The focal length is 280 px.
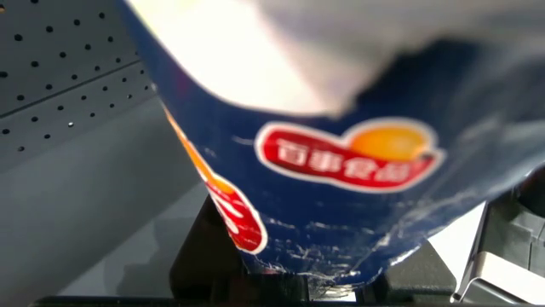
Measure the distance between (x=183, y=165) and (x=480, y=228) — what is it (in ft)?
1.74

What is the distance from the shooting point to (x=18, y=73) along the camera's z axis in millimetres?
253

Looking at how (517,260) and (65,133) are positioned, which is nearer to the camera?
(65,133)

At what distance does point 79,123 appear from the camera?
0.31m

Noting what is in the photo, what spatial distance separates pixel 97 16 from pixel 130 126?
0.12 m

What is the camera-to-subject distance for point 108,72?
1.047ft

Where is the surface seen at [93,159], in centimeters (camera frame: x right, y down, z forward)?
(-19.0, 0.2, 29.4)

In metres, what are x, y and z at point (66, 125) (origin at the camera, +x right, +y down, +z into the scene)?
(-0.225, -0.035, 0.303)

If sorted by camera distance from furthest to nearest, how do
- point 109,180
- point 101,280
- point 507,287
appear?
point 507,287 → point 109,180 → point 101,280

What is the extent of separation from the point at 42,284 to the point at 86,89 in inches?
7.76

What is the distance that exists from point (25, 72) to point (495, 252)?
659 millimetres

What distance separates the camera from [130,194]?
0.888 ft

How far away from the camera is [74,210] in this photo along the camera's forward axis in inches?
9.89

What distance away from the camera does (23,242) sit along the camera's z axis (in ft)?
0.74

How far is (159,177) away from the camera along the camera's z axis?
29.0 centimetres

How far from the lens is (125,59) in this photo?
0.33 m

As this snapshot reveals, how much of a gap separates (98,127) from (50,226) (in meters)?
0.13

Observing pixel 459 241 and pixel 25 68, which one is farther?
pixel 459 241

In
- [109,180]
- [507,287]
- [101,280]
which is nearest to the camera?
[101,280]

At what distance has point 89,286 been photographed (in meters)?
0.21

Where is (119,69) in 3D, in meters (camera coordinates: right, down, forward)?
(-0.180, -0.104, 0.326)

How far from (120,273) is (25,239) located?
8.5 centimetres

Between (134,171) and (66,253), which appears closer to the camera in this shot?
(66,253)
